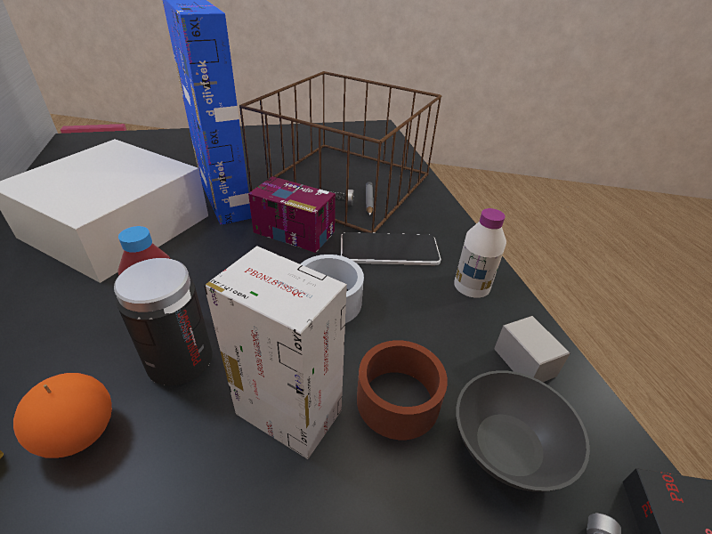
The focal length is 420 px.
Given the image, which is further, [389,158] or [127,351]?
[389,158]

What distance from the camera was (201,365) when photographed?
467 millimetres

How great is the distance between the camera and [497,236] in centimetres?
54.5

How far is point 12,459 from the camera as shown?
1.297ft

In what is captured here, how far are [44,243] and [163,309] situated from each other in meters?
0.356

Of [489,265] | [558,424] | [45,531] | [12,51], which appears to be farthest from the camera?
[12,51]

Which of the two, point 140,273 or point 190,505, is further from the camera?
point 140,273

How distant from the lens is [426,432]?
0.436m

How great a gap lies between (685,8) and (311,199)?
8.170 feet

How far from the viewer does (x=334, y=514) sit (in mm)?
371

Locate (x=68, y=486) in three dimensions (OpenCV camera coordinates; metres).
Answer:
(-0.262, 0.200, 0.379)

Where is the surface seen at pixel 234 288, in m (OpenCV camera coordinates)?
(-0.094, 0.017, 0.323)

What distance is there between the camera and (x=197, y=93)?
576mm

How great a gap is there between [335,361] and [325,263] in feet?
0.744

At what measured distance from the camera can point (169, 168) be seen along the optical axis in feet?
2.189

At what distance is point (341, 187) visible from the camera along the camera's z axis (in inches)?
32.91

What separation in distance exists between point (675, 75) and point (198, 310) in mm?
2803

